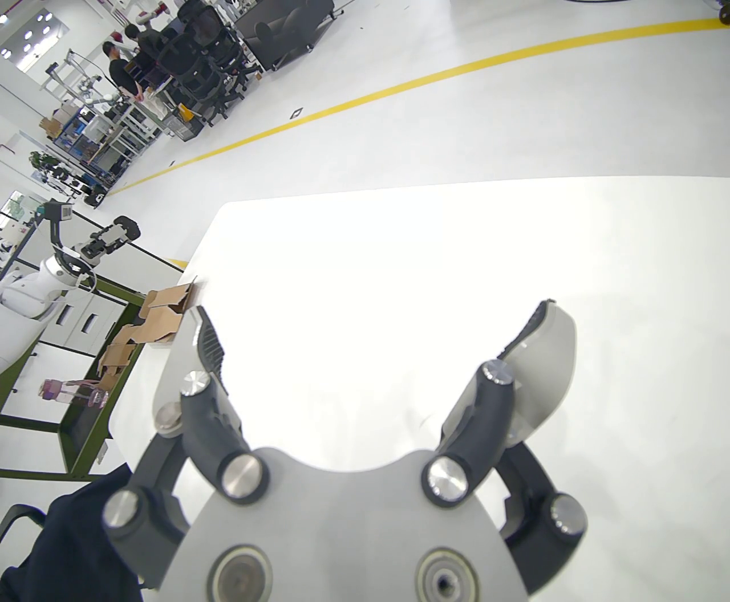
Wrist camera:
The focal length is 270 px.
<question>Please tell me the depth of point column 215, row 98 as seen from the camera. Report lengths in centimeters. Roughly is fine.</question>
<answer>311</answer>
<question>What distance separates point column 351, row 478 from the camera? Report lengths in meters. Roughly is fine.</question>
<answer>0.06</answer>
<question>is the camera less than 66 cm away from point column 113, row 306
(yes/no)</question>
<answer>No.</answer>
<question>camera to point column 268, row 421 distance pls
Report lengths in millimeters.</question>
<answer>367</answer>
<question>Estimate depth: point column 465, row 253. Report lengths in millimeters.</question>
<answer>323</answer>
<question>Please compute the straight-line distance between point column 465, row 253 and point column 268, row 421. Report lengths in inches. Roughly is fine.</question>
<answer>13</answer>
